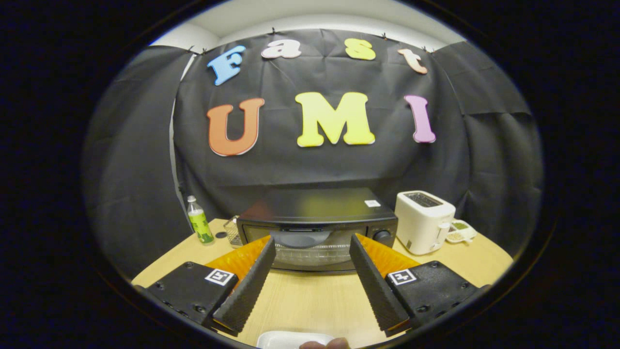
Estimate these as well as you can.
Q1. From where this photo was taken, how far away is pixel x=282, y=199? Roughly is fine.
A1. 16 inches

Q2. From where this photo was taken, how far away is the white pop-up toaster @ x=424, y=220? Roughly is fine.
A2. 12 inches

Q3. From where this photo was taken, how far away is the green-labelled bottle @ x=200, y=223? Roughly is fine.
A3. 16 inches

Q4. From where this photo was taken, how far away is pixel x=264, y=93? Roughly is fine.
A4. 25 inches

